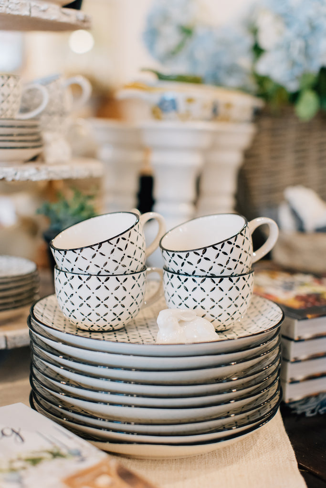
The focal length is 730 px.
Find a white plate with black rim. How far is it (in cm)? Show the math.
Position in the image: (148, 359)
Edges: (33, 341), (271, 347)
Span in the image = √((271 − 33)² + (347 − 341)²) = 238 px
Real span ≈ 19.2 cm
Distance = focal length × real span / span in the image = 730 × 19.2 / 238 = 58.9 cm
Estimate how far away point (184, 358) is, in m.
0.58
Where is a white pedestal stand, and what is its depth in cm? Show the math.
Position in the image: (174, 168)
Edges: (161, 264), (180, 122)
Span in the image = √((180 − 161)² + (264 − 122)²) = 143 px
Real span ≈ 20.9 cm
Distance = focal length × real span / span in the image = 730 × 20.9 / 143 = 106.7 cm
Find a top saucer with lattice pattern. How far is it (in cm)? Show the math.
Position in the image: (147, 330)
Edges: (32, 320), (277, 330)
Span in the image = √((277 − 32)² + (330 − 320)²) = 245 px
Real span ≈ 21.8 cm
Distance = focal length × real span / span in the image = 730 × 21.8 / 245 = 65.0 cm
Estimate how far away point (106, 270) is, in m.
0.64
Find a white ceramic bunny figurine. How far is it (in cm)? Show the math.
Position in the image: (184, 327)
Edges: (157, 323), (217, 333)
Span in the image = √((217 − 157)² + (333 − 323)²) = 61 px
Real span ≈ 5.2 cm
Distance = focal length × real span / span in the image = 730 × 5.2 / 61 = 62.2 cm
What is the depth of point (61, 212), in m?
0.96
